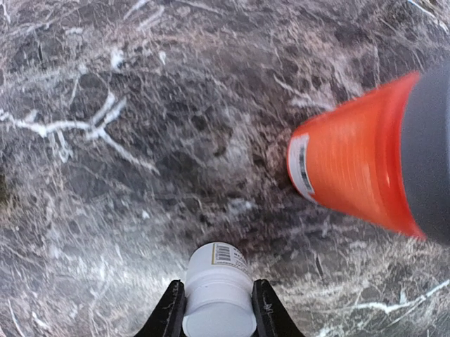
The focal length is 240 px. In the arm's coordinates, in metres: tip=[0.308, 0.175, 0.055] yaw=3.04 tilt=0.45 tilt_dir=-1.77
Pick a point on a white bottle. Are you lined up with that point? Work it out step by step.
White bottle: at (219, 283)
Spot straight below the gripper: (219, 291)
Gap right in the picture ≈ 0.000 m
Gap up in the picture ≈ 0.008 m
Picture right, in the arm's axes = (cos(yaw), sin(yaw)) = (cos(3.04), sin(3.04)) = (-0.995, 0.101)
Picture up, in the arm's axes = (-sin(yaw), cos(yaw)) = (-0.101, -0.995)
Move = gap right × picture right + gap up × picture up = 0.000 × (-0.995, 0.101) + 0.008 × (-0.101, -0.995) = (-0.001, -0.008) m
New position = tip + move = (0.308, 0.175) + (-0.001, -0.008) = (0.307, 0.167) m
Distance to move = √((-0.001)² + (-0.008)²) = 0.008 m
Lined up (within 0.02 m)? 0.008 < 0.02, so yes
